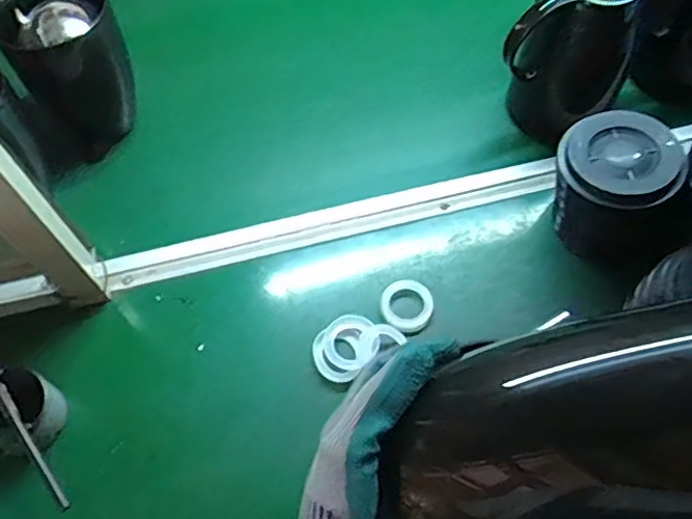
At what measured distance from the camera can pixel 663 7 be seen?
2.406 feet

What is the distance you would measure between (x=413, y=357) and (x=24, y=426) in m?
0.45

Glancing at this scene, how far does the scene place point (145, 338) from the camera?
72.5cm

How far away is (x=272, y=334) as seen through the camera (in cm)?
73.7

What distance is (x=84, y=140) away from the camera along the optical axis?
2.763ft

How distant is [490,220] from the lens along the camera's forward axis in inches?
30.69

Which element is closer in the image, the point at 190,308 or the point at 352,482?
the point at 352,482

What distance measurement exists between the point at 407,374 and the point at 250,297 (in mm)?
432

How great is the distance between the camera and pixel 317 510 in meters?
0.31

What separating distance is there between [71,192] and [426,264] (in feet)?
1.60

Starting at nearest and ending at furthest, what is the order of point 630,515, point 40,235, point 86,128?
point 630,515 → point 40,235 → point 86,128

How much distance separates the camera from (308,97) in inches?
37.91

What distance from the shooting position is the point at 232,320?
0.74 meters

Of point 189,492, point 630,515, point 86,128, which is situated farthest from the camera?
point 86,128

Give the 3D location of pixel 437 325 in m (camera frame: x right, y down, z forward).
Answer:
(0.102, 0.073, 0.712)

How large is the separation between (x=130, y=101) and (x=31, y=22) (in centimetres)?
14.1

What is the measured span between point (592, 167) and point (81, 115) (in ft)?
2.03

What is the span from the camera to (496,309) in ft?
2.36

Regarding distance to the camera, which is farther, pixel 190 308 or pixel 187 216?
pixel 187 216

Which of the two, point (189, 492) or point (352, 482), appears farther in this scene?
point (189, 492)

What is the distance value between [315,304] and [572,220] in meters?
0.31

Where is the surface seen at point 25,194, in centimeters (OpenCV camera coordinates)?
(-27.8, -5.6, 55.3)

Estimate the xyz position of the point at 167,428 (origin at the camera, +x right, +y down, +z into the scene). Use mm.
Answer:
(-197, 186, 705)
